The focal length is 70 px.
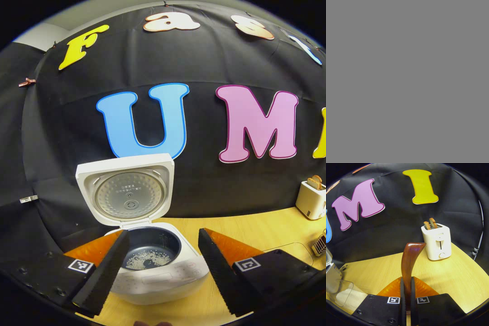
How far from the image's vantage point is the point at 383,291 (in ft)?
0.255

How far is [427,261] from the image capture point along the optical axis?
35.3 centimetres

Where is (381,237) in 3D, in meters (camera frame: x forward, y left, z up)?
(0.449, 0.171, 0.054)

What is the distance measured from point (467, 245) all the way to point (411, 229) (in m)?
0.437

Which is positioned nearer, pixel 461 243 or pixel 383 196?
pixel 383 196

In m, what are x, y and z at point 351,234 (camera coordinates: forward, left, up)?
(0.389, 0.389, 0.086)

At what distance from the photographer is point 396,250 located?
530 millimetres

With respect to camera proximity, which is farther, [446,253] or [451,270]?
[446,253]

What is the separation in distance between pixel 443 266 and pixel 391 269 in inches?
10.55

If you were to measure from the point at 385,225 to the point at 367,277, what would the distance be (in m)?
0.366

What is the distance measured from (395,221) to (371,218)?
0.145 meters

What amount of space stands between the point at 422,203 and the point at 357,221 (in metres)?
0.403

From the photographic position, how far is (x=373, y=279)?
31.8 centimetres

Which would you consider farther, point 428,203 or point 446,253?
point 428,203

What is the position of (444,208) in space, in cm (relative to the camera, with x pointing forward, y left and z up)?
(35.4, -23.3, 25.3)

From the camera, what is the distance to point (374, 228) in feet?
1.315

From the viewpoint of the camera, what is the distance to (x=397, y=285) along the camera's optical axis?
10.1 cm

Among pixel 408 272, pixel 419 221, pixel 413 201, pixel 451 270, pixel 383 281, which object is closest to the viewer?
pixel 408 272

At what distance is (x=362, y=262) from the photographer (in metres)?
0.561

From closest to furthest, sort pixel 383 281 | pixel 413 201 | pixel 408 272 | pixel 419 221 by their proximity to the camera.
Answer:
pixel 408 272 → pixel 383 281 → pixel 413 201 → pixel 419 221

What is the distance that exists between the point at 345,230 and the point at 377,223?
26.3 cm

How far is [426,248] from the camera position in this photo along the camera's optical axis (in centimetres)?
32.9

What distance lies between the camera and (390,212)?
35.8 cm
